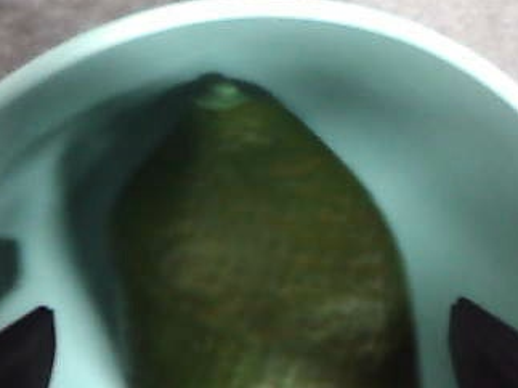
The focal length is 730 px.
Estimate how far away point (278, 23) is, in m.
0.106
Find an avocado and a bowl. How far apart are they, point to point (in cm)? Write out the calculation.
Avocado: pixel (268, 310), depth ≈ 10.5 cm
Bowl: pixel (485, 198), depth ≈ 13.2 cm
Offset in the image plane ≈ 4.2 cm
Depth offset = 13.2 - 10.5 = 2.7 cm
Distance = √(offset in the image plane² + depth offset²) = √(4.2² + 2.7²) = 5.0 cm
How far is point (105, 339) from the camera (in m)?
0.154
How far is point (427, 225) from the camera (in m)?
0.148
